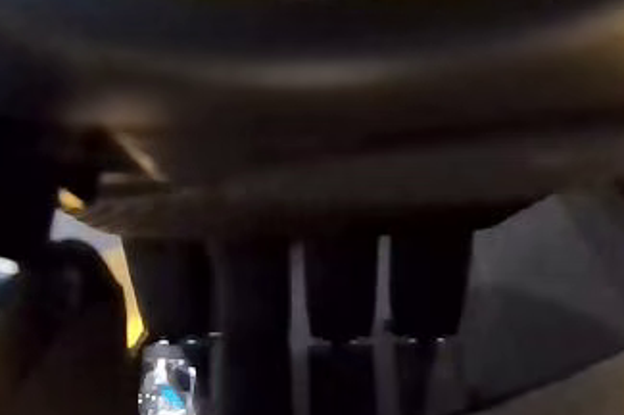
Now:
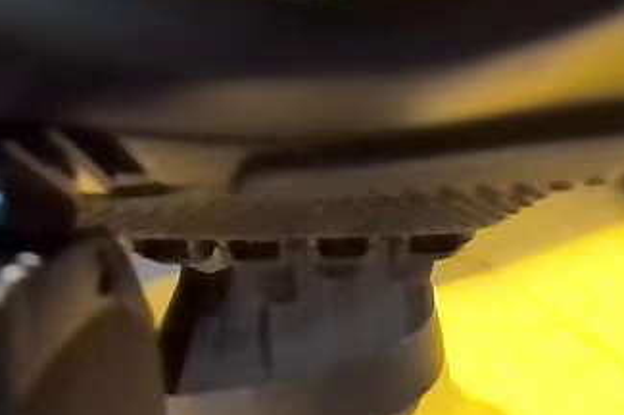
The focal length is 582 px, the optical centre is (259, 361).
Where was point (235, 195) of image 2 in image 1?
on the gripper
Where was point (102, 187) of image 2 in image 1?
on the gripper
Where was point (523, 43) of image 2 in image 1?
on the gripper
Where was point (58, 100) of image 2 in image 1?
on the gripper
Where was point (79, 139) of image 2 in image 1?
on the gripper
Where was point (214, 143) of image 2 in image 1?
on the gripper
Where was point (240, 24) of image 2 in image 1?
on the gripper
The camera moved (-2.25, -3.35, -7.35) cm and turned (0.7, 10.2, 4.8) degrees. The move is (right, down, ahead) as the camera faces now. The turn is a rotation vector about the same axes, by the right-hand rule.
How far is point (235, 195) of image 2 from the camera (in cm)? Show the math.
Match in image 1: it moves with the camera, so can't triangulate
Depth by eye ~ 6.7 cm
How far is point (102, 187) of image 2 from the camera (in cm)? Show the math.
Match in image 1: it moves with the camera, so can't triangulate
Depth by eye ~ 6.4 cm
